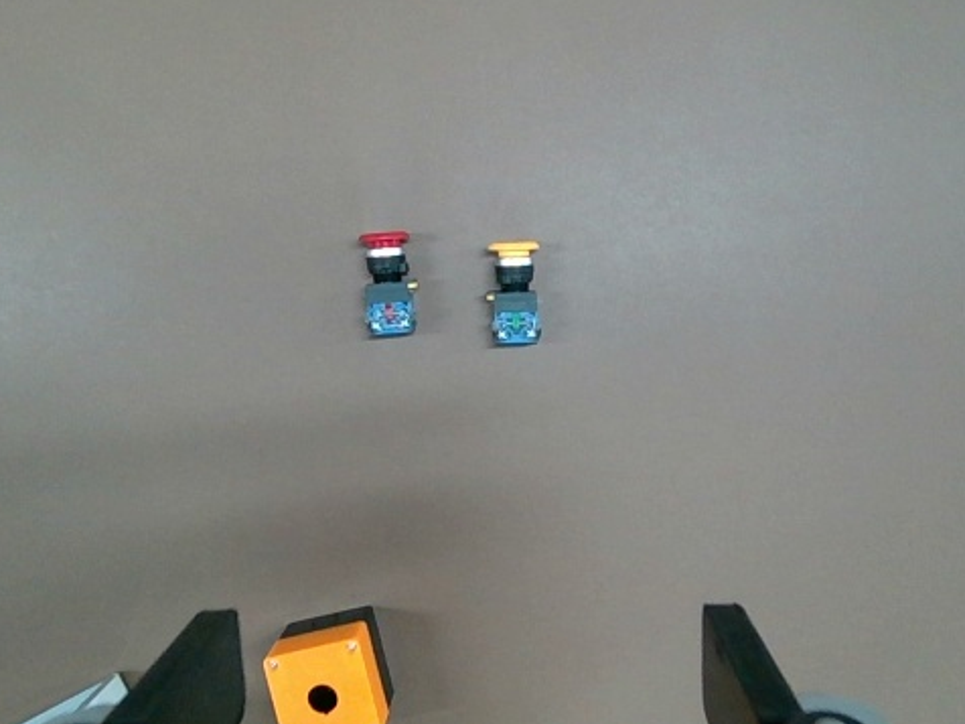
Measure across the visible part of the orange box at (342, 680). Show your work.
Real size: about 8.3 cm
Opposite edges: (271, 697), (386, 670)
Apparent size = sqrt((386 - 271)^2 + (697 - 670)^2) = 118 px
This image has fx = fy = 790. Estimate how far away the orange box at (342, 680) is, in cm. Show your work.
Distance = focal length * real size / apparent size = 790 * 8.3 / 118 = 55.6 cm
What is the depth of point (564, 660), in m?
0.632
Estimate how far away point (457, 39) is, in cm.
60.3
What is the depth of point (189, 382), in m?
0.616
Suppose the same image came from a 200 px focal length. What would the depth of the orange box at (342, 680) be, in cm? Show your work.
Distance = focal length * real size / apparent size = 200 * 8.3 / 118 = 14.1 cm
